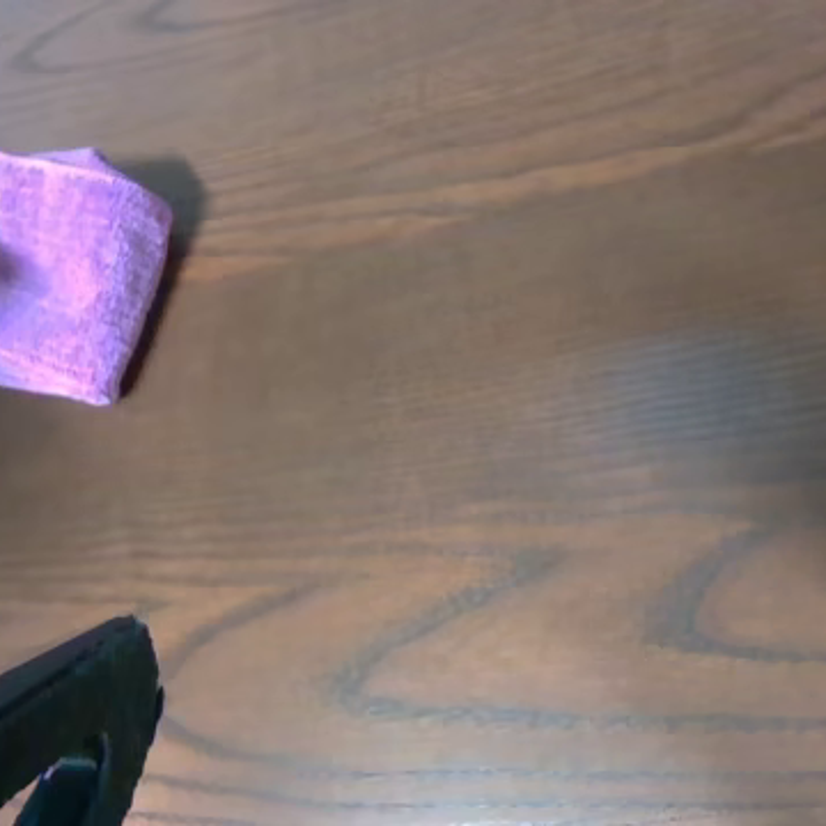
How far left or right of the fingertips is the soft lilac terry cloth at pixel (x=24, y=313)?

left by 270 mm

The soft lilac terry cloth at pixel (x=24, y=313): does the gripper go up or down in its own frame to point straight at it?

down

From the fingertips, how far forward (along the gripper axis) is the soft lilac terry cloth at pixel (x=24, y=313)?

approx. 319 mm

